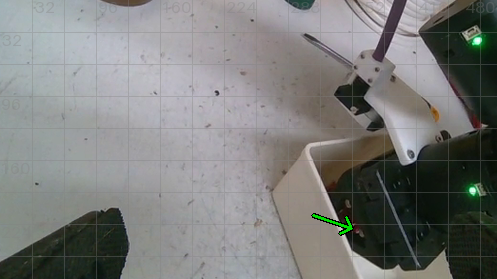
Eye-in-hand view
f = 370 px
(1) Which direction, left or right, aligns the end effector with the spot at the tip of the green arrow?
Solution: Right.
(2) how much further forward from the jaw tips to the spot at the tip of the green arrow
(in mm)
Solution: Roughly 126 millimetres.
